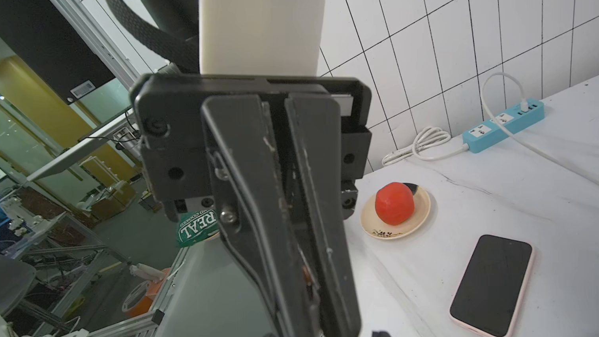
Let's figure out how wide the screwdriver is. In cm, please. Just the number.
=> not in frame
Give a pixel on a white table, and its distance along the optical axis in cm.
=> x=569, y=273, 36.0cm
